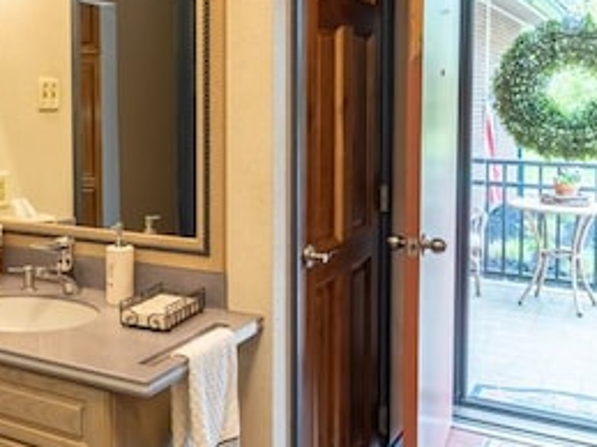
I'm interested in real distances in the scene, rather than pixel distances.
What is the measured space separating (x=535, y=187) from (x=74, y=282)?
429cm

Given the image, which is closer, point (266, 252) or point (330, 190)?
point (266, 252)

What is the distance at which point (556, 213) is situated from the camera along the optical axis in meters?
5.02

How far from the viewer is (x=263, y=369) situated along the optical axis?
1.92 meters

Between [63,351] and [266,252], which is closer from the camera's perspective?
[63,351]

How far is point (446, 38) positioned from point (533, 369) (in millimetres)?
2034

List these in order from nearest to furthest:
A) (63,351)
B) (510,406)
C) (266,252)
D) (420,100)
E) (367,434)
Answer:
(63,351)
(266,252)
(420,100)
(367,434)
(510,406)

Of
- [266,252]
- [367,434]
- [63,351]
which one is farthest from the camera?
[367,434]

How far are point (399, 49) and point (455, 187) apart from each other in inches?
22.5

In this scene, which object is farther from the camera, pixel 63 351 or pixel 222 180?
pixel 222 180

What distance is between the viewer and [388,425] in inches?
115

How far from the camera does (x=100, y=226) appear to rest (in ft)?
6.79

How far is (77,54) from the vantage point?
80.9 inches

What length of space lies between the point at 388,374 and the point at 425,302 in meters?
0.47

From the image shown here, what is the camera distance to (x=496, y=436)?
323cm

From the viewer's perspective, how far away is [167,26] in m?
1.90

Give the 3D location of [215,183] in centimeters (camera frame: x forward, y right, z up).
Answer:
(188, -21, 10)

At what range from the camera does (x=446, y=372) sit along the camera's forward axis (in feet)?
9.74

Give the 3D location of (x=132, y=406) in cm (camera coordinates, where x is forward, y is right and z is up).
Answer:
(154, -33, -36)

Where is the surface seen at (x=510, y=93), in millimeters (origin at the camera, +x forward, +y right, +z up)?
(4552, 1159, 743)

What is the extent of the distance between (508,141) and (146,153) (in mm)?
3974

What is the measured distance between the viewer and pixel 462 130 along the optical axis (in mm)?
3229

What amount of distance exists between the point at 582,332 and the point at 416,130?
290cm
